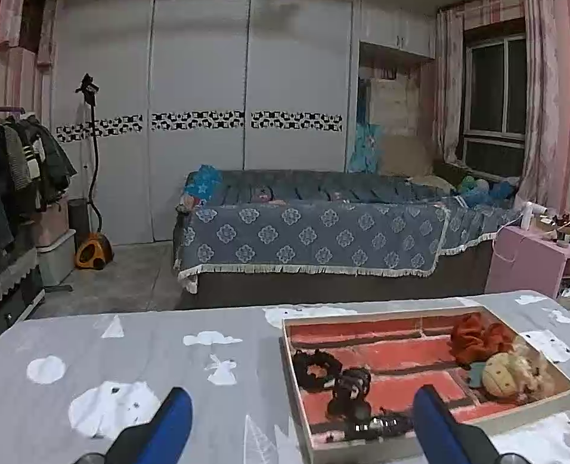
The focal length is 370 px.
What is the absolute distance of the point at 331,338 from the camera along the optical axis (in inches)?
19.69

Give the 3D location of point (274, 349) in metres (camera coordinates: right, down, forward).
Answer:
(-0.015, 0.158, 0.478)

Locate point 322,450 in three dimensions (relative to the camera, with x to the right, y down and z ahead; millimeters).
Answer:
(31, 182, 269)

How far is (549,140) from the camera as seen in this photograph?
204.7cm

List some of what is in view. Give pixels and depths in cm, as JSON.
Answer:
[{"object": "orange scrunchie", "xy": [478, 338], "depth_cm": 42.8}]

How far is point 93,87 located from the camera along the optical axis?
8.559ft

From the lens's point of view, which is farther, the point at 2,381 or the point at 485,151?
the point at 485,151

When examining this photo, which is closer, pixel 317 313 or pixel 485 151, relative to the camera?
pixel 317 313

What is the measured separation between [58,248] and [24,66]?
1.698m

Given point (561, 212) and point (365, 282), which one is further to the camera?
point (561, 212)

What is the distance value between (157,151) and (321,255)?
231.8 centimetres

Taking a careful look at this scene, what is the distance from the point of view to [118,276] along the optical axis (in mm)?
2703

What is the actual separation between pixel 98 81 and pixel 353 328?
354.2cm

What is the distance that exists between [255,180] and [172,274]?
114.2 cm

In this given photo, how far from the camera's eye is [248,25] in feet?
10.421

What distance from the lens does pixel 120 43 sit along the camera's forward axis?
2.960 meters

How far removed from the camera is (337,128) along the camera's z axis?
141.88 inches

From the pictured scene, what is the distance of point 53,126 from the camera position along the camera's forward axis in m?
3.014
